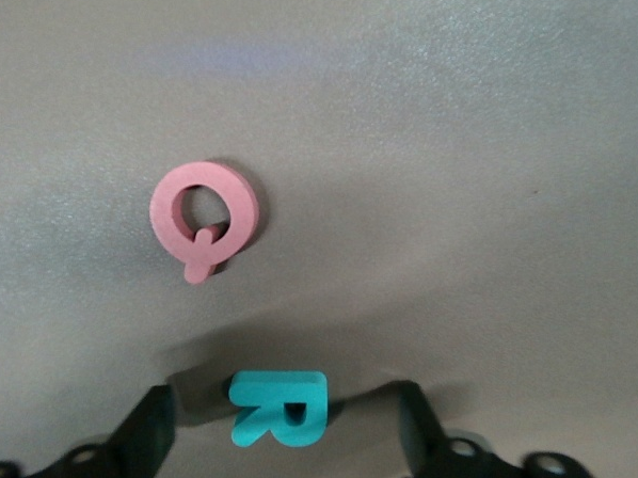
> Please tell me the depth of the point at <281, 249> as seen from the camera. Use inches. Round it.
5 in
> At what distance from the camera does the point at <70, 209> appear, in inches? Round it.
5 in
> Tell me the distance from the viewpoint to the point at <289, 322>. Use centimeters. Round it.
14 cm
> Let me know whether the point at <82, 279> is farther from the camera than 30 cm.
no
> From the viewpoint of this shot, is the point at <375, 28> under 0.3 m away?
yes
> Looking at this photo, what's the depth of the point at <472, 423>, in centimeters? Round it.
15 cm
